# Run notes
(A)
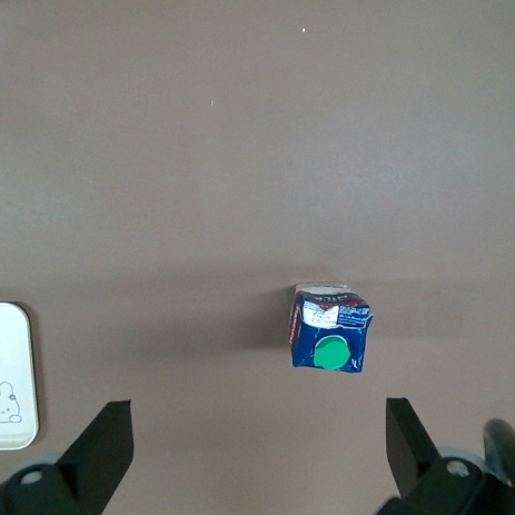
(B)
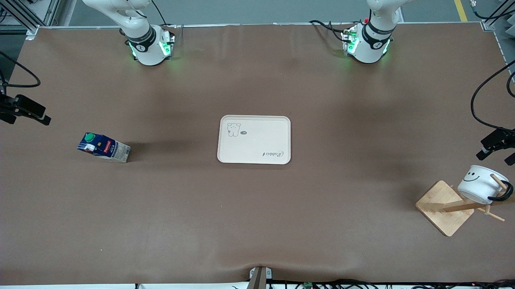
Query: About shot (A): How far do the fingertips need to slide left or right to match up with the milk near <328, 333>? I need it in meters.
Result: right by 0.052
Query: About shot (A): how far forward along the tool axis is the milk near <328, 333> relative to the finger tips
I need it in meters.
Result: 0.237
